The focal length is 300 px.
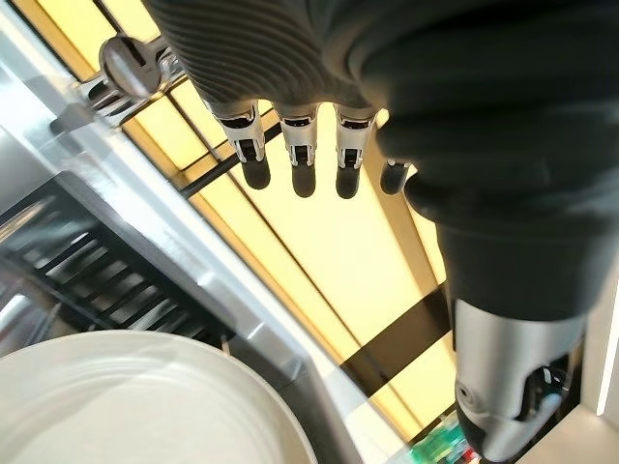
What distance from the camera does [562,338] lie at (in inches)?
2.66

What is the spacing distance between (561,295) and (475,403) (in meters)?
0.043

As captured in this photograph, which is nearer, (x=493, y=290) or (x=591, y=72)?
(x=591, y=72)

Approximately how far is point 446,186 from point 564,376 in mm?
63

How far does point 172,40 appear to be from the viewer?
0.078 meters

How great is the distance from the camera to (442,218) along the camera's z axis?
0.217 ft

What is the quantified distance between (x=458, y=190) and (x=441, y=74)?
2.1 cm

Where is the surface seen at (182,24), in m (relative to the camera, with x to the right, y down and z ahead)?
(-0.031, -0.052, 0.071)

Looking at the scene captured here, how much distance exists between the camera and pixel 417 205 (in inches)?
2.78

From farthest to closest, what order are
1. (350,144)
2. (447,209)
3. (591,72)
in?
(350,144) → (447,209) → (591,72)

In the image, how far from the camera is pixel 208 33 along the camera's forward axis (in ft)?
0.235

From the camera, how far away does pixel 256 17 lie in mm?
65

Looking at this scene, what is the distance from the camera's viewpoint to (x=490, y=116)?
2.00 inches

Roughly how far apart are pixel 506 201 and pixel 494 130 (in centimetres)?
1.3

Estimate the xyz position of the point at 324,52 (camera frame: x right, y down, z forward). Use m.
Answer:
(0.002, -0.043, 0.066)

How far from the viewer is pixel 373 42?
5.3 centimetres

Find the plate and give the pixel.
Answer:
[135, 401]

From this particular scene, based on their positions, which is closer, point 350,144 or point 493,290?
point 493,290
